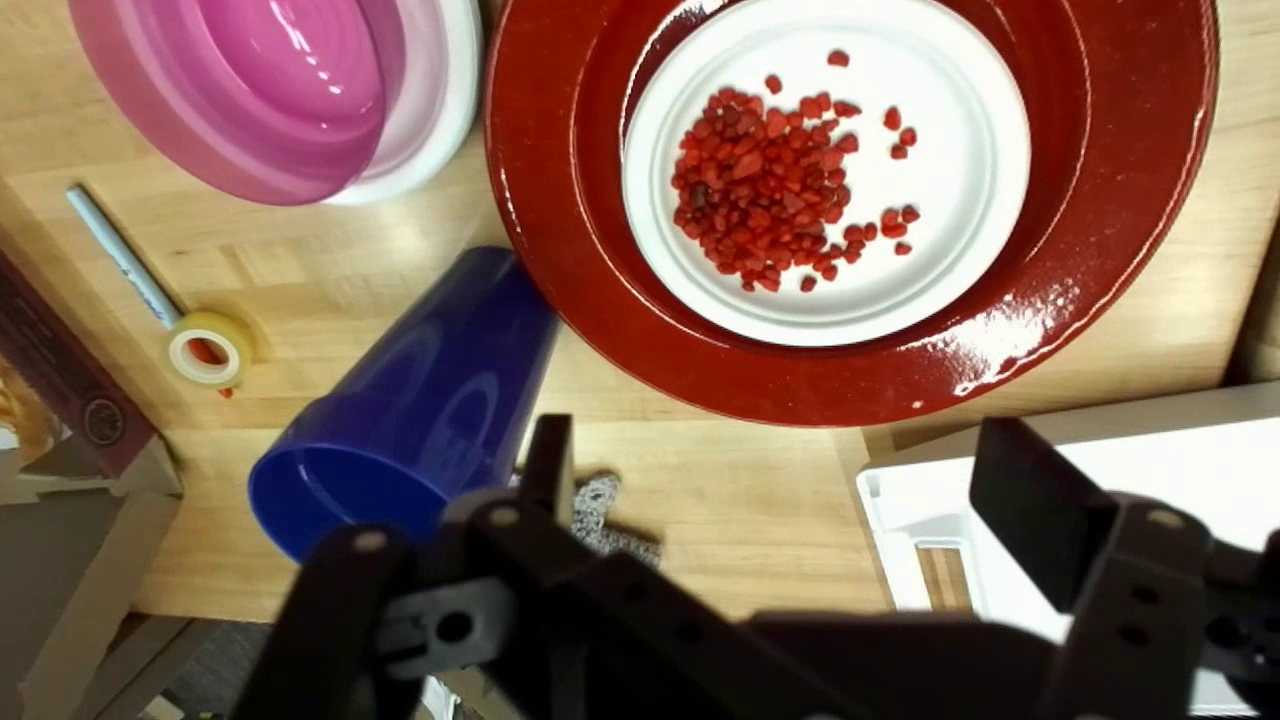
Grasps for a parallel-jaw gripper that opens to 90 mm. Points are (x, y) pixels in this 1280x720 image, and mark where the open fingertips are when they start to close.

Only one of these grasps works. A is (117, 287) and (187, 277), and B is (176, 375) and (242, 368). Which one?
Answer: A

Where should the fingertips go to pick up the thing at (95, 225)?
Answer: [[178, 289], [233, 396]]

